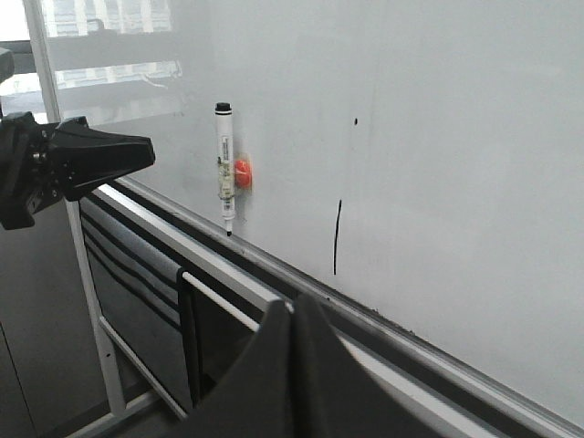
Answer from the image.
What's the camera's distance to pixel (518, 52) (millimetres)? -> 229 mm
So how much further back is pixel (359, 262) than pixel (523, 107), then (millimetres)? -> 122 mm
How far from the camera would you say pixel (429, 255) is (millimetres)? -> 304 mm
Estimate how far pixel (366, 262) lies from pixel (429, 255) in the physical scene. Give it in millimetres. -> 60 mm
pixel (68, 129) further than 830 mm from cam -> no
Would you say pixel (84, 62) or pixel (366, 262) is farther from the camera? -> pixel (84, 62)
what is distance between pixel (84, 62) and pixel (523, 107)
Give it in millimetres. -> 646 mm
